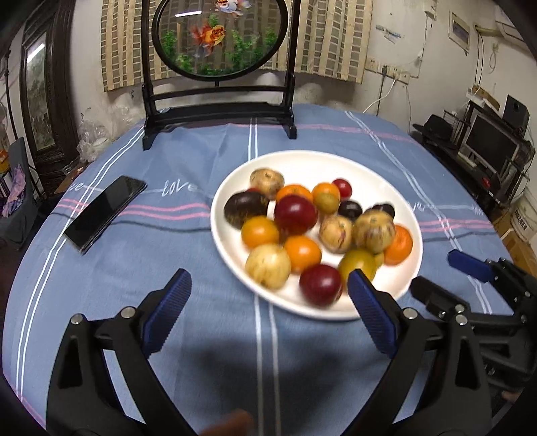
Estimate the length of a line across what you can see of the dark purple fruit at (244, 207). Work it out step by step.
Real span ≈ 4.8 cm
Edge pixels: (225, 218), (265, 196)
Apparent span = sqrt((265 - 225)^2 + (218 - 196)^2) = 46 px
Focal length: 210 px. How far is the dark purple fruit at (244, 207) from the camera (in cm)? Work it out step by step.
Depth = focal length * real span / apparent span = 210 * 4.8 / 46 = 21.9 cm
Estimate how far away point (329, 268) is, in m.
0.157
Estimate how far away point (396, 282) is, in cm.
17.3
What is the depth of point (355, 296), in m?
0.099
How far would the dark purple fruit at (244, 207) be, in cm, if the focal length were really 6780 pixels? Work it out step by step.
Depth = focal length * real span / apparent span = 6780 * 4.8 / 46 = 707.5 cm
